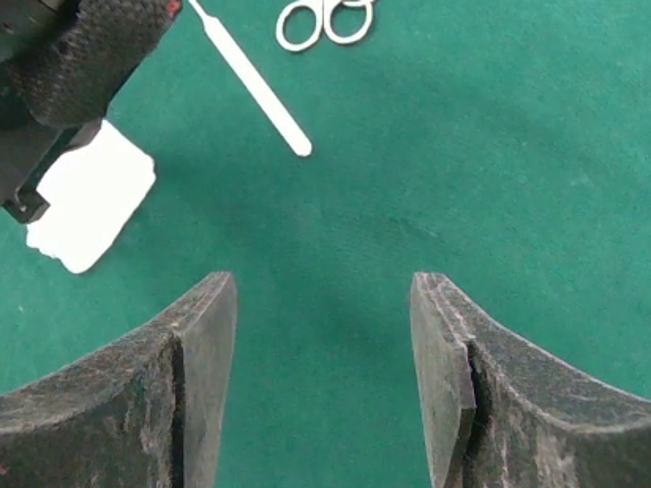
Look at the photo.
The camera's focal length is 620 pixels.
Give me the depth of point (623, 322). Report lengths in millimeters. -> about 243 millimeters
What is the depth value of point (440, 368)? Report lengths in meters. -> about 0.107 meters
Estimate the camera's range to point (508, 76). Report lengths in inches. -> about 11.0 inches
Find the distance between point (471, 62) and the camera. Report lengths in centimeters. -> about 28.7 centimeters
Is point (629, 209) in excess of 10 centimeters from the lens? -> yes
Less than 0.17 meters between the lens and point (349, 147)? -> no
